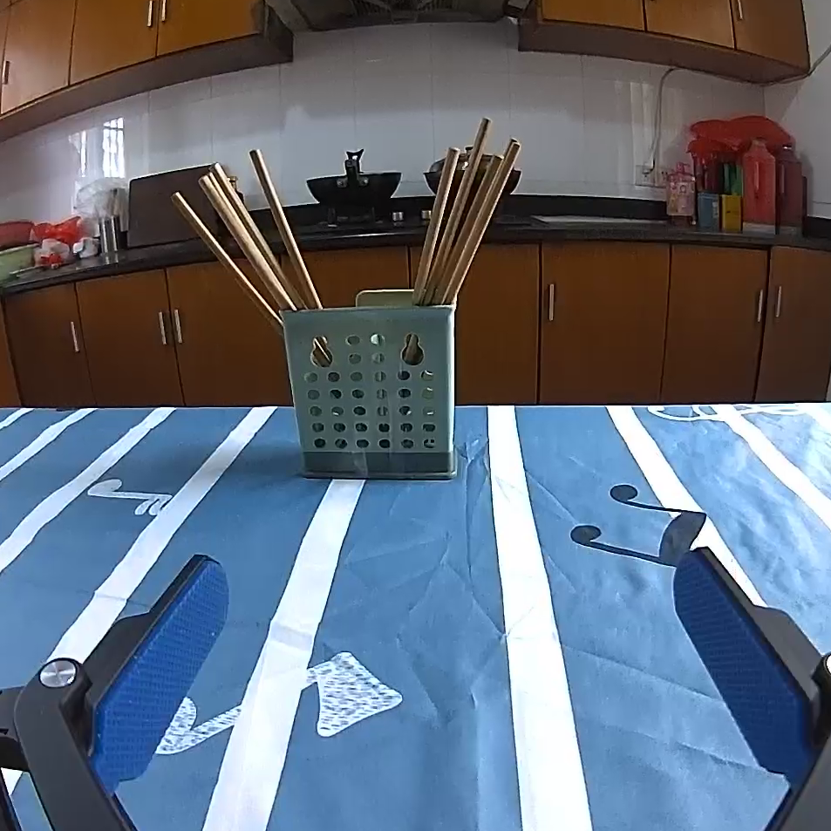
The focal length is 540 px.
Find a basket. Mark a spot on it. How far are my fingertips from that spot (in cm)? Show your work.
Where the fingertips would meet: pixel (457, 551), depth ~ 12.9 cm
Basket: pixel (373, 412), depth ~ 41.1 cm
Forward = object depth - fingertip depth = 41.1 - 12.9 = 28.2 cm
Right of the fingertips ~ -6.2 cm
Down from the fingertips ~ -2.9 cm
Total distance = sqrt(forward**2 + right**2 + down**2) = sqrt(28.2**2 + (-6.2)**2 + (-2.9)**2) = 29.0 cm
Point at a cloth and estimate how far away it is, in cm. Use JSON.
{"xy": [455, 734], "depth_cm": 20.7}
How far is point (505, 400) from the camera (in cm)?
163.2
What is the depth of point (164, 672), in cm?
7.8
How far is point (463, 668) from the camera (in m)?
0.245
